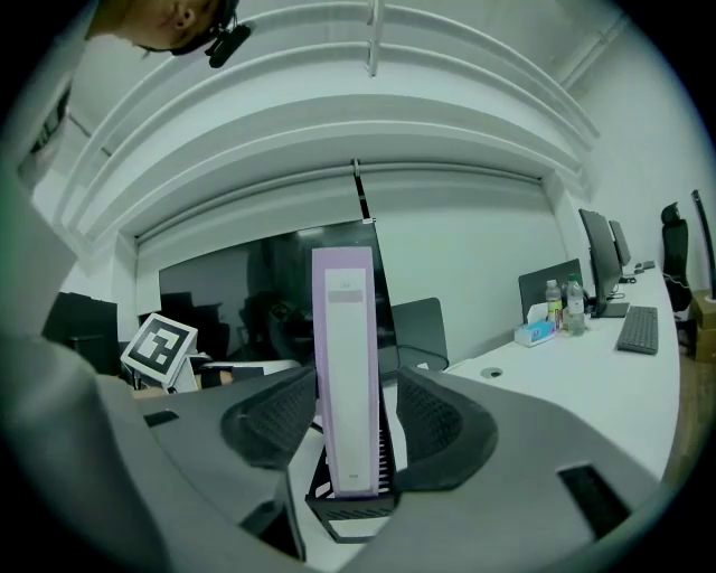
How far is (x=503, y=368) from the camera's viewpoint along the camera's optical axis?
0.376 metres

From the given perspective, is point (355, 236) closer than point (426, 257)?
Yes

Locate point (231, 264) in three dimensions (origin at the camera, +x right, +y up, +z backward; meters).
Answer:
(-0.284, 0.043, -0.333)

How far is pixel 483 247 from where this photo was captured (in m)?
0.827

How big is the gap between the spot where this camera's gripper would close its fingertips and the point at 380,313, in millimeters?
254

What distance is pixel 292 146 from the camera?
65.0cm

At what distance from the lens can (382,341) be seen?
1.146 ft

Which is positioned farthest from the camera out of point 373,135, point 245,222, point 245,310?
point 245,222

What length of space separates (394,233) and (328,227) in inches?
21.12

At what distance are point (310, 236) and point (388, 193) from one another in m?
0.682

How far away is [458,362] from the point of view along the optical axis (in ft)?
2.439

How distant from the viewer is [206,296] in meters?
0.322

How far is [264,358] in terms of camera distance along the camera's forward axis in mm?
321

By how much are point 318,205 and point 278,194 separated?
0.822 ft

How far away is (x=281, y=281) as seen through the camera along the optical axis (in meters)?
0.339

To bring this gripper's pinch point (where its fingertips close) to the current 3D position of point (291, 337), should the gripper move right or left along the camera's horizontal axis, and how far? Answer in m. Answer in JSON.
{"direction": "left", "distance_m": 0.127}

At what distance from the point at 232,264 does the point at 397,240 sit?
70.2cm

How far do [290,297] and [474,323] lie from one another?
0.892m

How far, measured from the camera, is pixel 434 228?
2.707 feet

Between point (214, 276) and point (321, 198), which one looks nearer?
point (214, 276)

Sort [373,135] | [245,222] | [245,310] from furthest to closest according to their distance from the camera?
[245,222] → [373,135] → [245,310]

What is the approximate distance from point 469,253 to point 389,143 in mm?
723

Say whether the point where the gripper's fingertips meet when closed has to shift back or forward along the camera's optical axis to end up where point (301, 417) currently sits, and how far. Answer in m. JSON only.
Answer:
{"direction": "back", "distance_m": 0.029}

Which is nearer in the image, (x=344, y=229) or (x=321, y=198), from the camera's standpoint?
(x=344, y=229)

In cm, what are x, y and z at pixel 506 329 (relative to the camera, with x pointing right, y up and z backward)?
(86.3, -26.5, -76.9)

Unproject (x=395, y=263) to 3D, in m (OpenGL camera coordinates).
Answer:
(0.188, 0.096, -0.795)

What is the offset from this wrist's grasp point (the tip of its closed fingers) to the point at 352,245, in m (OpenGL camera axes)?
(0.000, 0.134, -0.249)
